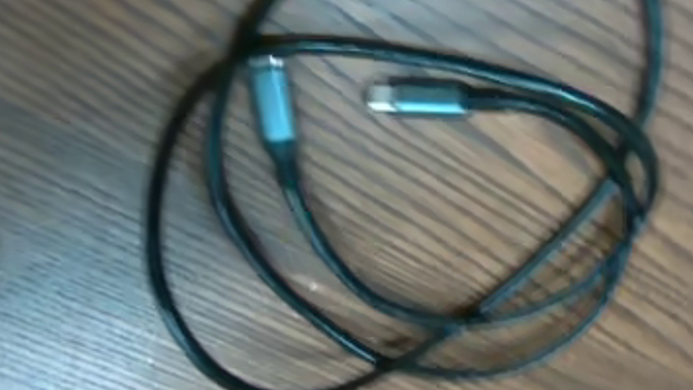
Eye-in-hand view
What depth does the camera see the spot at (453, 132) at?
Somewhere near 204mm.
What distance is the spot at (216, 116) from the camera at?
It's roughly 181mm from the lens.
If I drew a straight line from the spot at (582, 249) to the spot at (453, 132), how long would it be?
My estimate is 71mm.
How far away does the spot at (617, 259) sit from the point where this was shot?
Close to 233mm.
